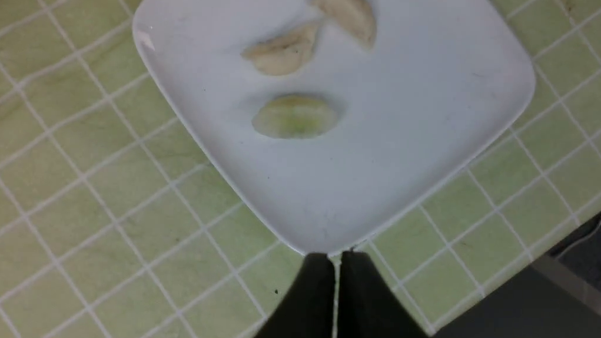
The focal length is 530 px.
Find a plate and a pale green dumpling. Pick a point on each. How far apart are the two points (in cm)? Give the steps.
Plate: at (427, 95), depth ~ 41.1 cm
Pale green dumpling: at (296, 116), depth ~ 38.0 cm
Gap across the image ~ 10.1 cm
Depth gap = 41.1 - 38.0 = 3.1 cm
Distance = sqrt(gap across the image**2 + depth gap**2) = sqrt(10.1**2 + 3.1**2) = 10.6 cm
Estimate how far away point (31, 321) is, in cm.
37.1
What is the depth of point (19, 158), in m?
0.38
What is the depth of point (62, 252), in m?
0.38
